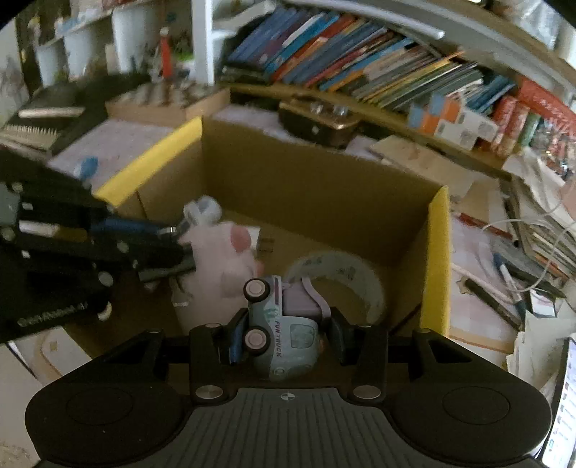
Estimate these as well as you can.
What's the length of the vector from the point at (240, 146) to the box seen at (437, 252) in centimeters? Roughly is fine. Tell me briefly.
Roughly 19 cm in a straight line.
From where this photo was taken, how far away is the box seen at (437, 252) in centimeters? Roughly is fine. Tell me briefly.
Its depth is about 15 cm.
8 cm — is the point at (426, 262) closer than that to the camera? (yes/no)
no
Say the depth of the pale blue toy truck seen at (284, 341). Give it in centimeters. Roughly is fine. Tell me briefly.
Approximately 11 cm.
